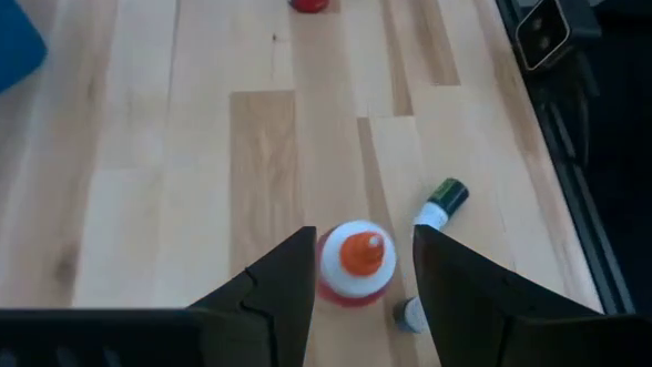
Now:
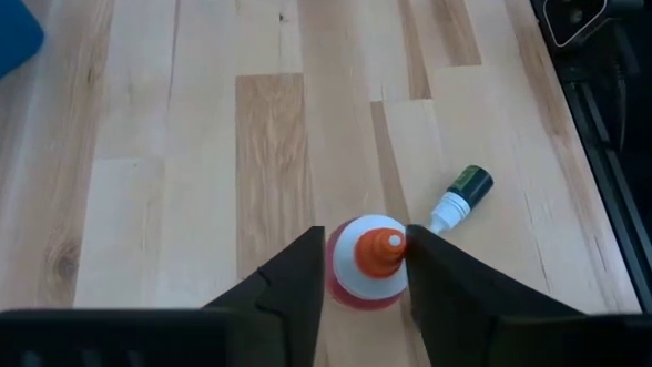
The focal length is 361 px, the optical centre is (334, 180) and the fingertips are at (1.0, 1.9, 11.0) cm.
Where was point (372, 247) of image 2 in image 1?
[356, 248]
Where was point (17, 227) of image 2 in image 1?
[18, 233]
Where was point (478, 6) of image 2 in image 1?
[457, 30]
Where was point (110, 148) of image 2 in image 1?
[110, 158]
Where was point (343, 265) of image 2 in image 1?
[329, 265]
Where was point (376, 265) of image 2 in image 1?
[359, 265]
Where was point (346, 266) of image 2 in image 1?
[332, 266]
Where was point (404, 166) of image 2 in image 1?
[387, 178]
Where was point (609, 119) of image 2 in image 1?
[575, 136]
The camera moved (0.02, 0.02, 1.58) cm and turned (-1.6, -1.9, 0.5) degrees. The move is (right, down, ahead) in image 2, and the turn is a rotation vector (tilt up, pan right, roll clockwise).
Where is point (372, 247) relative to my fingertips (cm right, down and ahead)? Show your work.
In image 1: (356, 248)
Lens distortion: small
With the camera's turn undone = (356, 248) rotated by (1.6, 1.9, -0.5) degrees = (368, 238)
Disparity in y = 238 - 247 = -9 px, too small to triangulate
Estimated depth: about 10.9 cm
Right of the camera = (x - centre x) * depth / focal length = (372 - 334) * 10.9 / 361 = 1.1 cm
Down from the camera = (y - centre y) * depth / focal length = (247 - 180) * 10.9 / 361 = 2.0 cm
From the fingertips = (right, down, depth) - fingertips = (1.1, 2.0, 10.9) - (1.0, 1.9, 11.0) = (0.1, 0.1, -0.1) cm
Between the fingers? yes
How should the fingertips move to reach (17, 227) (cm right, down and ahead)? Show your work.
In image 1: (18, 233)
Lens distortion: small
With the camera's turn undone = (18, 233) rotated by (1.6, 1.9, -0.5) degrees = (40, 224)
Disparity in x = 40 - 17 = 23 px
Pixels from centre = 40 - 334 = -294 px
Depth = (focal length * move right - pixels from centre * move ahead) / disparity = (361 * 0.02 - (-294) * 1.58) / 23 = (7.22 - (-464.52)) / 23 = 471.74 / 23 = 20.5 cm
Right of the camera: about -18.3 cm
Down from the camera: about 2.7 cm
From the fingertips = (right, down, depth) - fingertips = (-18.3, 2.7, 20.5) - (1.0, 1.9, 11.0) = (-19.3, 0.8, 9.5) cm
Between the fingers? no
